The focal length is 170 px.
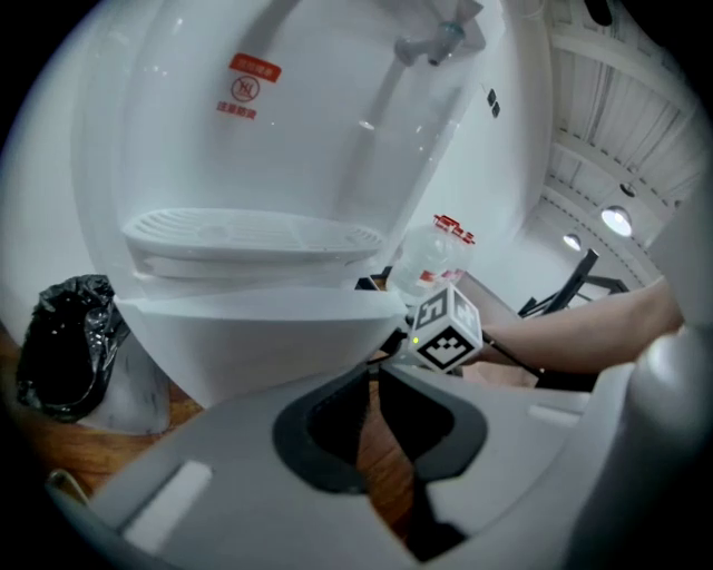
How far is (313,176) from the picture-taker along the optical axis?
0.126 metres

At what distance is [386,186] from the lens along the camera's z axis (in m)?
0.168

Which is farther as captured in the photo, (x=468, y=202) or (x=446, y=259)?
(x=468, y=202)

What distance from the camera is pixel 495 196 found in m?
1.245

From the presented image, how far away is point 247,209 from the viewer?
0.364 ft

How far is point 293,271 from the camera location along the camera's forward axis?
133mm

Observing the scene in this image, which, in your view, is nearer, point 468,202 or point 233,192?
point 233,192

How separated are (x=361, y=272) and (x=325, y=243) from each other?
3.54 inches

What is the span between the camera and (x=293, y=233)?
12.0 centimetres

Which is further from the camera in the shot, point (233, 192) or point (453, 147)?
point (453, 147)

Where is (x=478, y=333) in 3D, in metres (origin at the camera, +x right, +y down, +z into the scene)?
(0.140, 0.061, 0.174)

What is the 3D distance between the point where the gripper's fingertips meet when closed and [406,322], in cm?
15.3

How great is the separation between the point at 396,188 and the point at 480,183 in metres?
1.330

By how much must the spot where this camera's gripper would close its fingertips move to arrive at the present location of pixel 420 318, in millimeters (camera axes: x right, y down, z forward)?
(67, -7, 96)

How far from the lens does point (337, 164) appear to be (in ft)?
0.424

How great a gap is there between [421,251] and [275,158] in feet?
2.650

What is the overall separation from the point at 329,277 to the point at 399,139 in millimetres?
167

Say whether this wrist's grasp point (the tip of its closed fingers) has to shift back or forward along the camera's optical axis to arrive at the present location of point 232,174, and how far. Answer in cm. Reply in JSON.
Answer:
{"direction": "back", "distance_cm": 2.2}

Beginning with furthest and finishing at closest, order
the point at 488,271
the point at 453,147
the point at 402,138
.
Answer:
the point at 488,271 > the point at 453,147 > the point at 402,138

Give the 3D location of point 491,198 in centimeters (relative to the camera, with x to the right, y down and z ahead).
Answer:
(120.0, -78.1, 122.3)

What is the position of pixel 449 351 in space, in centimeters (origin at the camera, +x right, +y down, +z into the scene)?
(10.0, 7.9, 17.1)

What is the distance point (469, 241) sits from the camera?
112.4 centimetres

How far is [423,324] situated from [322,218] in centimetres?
16.4

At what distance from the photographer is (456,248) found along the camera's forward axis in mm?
851

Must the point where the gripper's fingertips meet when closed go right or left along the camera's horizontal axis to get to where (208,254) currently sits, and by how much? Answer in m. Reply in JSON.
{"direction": "left", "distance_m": 0.097}

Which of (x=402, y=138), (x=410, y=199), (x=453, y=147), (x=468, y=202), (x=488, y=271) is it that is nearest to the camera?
(x=402, y=138)
